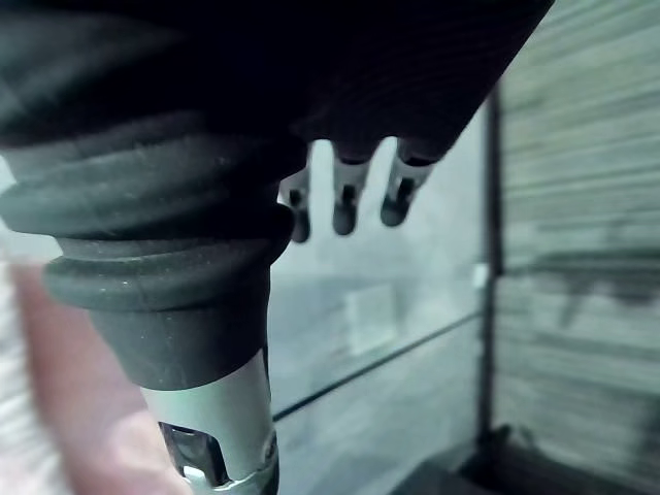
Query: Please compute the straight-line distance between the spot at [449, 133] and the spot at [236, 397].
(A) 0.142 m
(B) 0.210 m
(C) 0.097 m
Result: C
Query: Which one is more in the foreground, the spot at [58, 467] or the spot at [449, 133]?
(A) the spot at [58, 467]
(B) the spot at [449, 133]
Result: B
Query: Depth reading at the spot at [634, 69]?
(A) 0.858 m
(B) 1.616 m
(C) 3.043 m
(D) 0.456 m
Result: D
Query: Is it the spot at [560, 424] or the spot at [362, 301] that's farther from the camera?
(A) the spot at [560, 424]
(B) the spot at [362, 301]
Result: A
